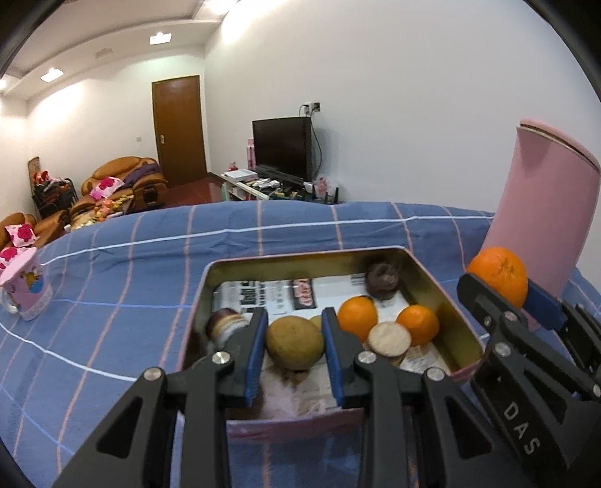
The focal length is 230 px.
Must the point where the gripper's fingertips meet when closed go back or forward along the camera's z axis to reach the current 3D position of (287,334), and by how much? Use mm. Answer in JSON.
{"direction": "back", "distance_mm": 32}

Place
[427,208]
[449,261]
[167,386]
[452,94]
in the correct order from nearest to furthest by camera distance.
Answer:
1. [167,386]
2. [449,261]
3. [427,208]
4. [452,94]

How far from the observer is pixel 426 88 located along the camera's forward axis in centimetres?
71.1

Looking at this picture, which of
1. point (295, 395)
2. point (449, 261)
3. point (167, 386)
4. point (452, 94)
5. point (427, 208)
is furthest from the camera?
point (452, 94)

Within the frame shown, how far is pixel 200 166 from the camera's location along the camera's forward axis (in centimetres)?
388.5

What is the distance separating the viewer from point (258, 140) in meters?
1.814

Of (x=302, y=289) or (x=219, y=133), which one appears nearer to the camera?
(x=302, y=289)

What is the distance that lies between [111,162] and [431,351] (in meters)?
4.243

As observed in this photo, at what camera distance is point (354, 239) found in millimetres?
258

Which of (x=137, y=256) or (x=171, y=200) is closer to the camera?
(x=137, y=256)

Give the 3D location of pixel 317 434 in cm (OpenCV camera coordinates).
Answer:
(1.4, 10.5, 10.6)

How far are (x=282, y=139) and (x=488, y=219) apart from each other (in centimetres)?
155.5

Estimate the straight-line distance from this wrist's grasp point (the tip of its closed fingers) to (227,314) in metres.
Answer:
0.064

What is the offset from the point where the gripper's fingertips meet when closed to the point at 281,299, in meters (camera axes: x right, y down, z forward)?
(-0.012, 0.007, 0.093)

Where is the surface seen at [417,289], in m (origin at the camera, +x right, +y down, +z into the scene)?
(0.122, 0.033, 0.203)

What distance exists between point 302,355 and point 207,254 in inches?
7.58

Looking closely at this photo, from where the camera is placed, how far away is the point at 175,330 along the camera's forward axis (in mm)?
192

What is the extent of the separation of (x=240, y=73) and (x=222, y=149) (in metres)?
1.320

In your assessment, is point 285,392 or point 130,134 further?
point 130,134

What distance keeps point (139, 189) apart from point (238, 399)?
3.326 metres

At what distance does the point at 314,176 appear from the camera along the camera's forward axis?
1590 millimetres

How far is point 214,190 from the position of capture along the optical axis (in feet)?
10.946

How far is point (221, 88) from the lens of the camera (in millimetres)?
2541

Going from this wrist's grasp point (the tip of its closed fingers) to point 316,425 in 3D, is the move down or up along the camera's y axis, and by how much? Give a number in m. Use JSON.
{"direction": "down", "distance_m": 0.052}

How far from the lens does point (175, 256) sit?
0.251m

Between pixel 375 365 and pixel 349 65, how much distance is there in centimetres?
152.1

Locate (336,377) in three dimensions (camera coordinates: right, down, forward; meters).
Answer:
(0.015, 0.043, 0.072)
